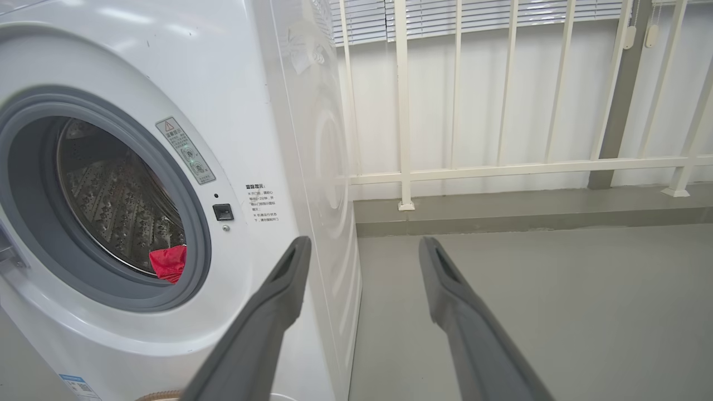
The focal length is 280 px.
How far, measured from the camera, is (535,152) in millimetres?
1082

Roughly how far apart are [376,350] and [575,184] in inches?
43.70

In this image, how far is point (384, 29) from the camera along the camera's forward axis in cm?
94.7

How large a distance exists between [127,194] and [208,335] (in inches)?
15.96

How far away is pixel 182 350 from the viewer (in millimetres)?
421

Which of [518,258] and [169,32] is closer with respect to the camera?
[169,32]

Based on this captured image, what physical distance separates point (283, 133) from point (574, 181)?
1319 millimetres

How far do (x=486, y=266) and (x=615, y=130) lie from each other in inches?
30.72

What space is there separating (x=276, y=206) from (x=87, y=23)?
10.05 inches

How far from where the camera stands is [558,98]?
984 mm

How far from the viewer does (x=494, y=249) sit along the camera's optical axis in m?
0.928

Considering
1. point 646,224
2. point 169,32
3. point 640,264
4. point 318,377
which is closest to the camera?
point 169,32

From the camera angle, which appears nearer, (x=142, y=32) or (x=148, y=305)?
(x=142, y=32)

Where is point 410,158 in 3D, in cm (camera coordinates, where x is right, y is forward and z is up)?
(23.1, 112.5, 16.7)

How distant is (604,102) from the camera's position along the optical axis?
993 mm

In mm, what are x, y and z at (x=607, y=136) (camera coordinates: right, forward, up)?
(987, 1025, 243)

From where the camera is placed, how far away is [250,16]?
235mm

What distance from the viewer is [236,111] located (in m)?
0.267

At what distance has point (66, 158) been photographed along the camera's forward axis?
42.6 centimetres

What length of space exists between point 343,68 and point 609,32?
94.7 cm

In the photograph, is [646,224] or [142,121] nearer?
[142,121]

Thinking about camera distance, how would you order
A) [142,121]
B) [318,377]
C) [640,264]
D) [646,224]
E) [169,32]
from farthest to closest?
[646,224], [640,264], [318,377], [142,121], [169,32]

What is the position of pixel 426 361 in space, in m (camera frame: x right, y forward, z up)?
(0.157, 0.590, -0.358)
